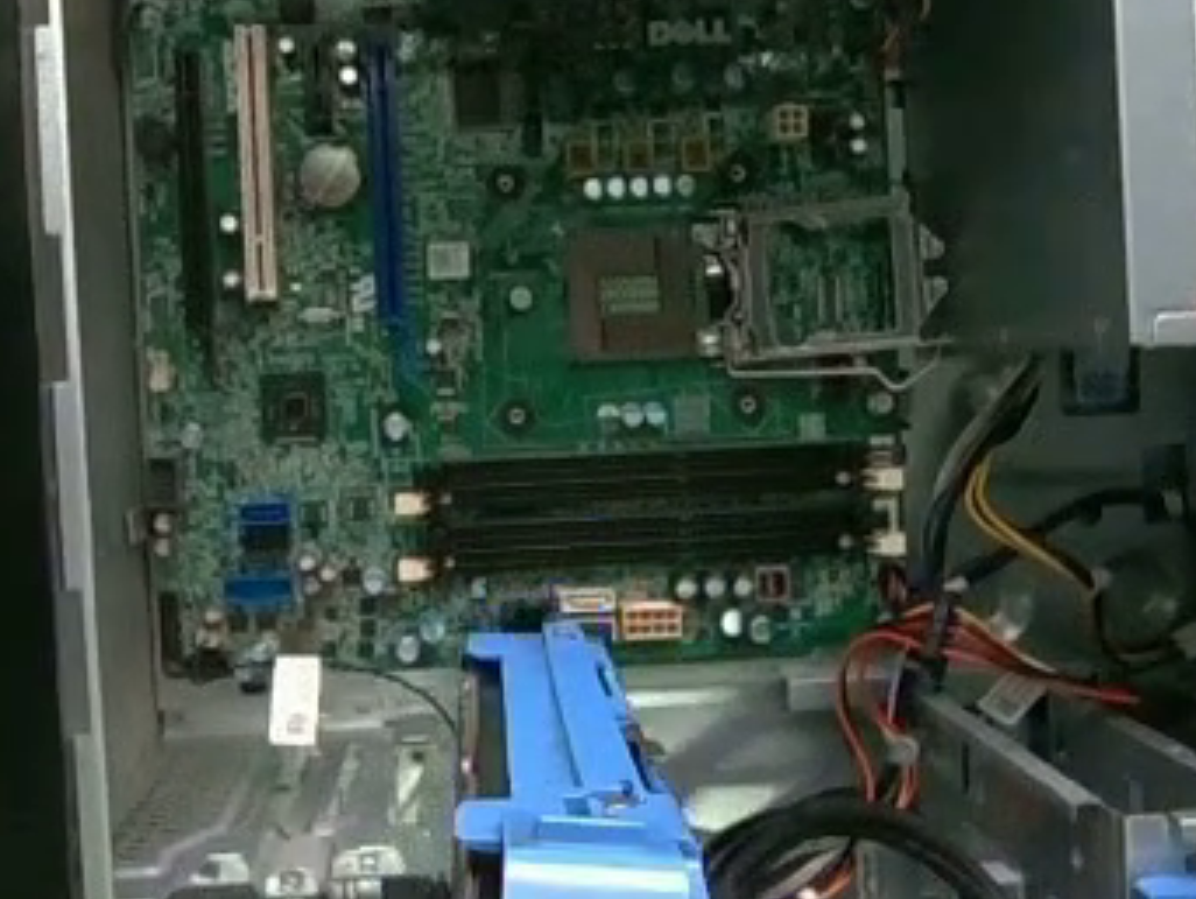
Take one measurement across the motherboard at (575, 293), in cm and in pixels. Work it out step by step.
Physical size: about 24.5 cm
Edge pixels: (145, 301), (925, 288)
Apparent size = sqrt((925 - 145)^2 + (301 - 288)^2) = 780 px
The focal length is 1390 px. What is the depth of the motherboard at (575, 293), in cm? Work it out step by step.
Depth = focal length * physical size / apparent size = 1390 * 24.5 / 780 = 43.7 cm
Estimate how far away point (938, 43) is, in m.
0.418
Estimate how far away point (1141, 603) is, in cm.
45.7
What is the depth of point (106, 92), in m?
0.423
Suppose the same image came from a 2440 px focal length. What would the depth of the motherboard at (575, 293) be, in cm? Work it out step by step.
Depth = focal length * physical size / apparent size = 2440 * 24.5 / 780 = 76.6 cm
